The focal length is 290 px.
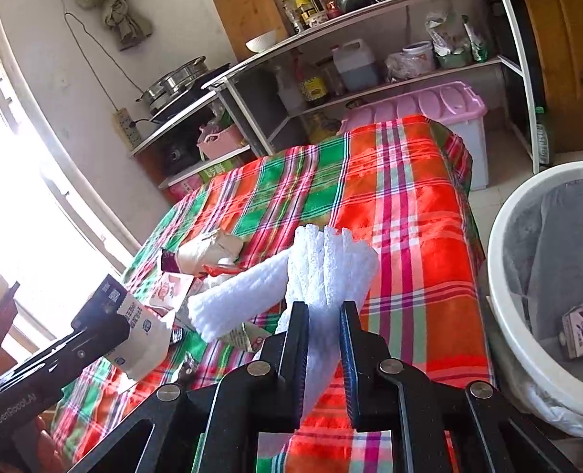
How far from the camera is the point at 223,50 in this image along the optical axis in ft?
4.193

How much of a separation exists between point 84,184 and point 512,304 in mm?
1572

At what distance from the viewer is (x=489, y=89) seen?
955mm

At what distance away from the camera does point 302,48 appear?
3.586ft

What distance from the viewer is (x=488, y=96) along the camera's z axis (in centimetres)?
98.2

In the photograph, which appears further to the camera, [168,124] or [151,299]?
[168,124]

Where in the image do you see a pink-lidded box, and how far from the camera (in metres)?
(423,104), 0.879 metres

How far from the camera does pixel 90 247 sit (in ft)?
4.152

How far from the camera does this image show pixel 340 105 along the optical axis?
1243 millimetres

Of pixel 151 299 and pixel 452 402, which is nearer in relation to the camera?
pixel 452 402

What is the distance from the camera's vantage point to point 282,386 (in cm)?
7.4

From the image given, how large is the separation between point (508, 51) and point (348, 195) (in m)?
1.045

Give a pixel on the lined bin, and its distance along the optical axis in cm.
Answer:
(514, 214), 19.1 cm

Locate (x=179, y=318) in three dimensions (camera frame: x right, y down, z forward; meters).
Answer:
(-0.116, 0.083, 0.277)

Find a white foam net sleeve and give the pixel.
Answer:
[327,266]

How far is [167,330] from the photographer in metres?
0.185

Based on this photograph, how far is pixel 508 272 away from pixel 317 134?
4.247ft

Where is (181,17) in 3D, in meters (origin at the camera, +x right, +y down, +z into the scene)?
(-0.639, -1.190, 1.198)

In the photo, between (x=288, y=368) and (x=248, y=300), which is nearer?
(x=288, y=368)

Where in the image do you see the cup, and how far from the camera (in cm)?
(144, 340), 16.4 cm

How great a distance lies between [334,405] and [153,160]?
1.582 metres
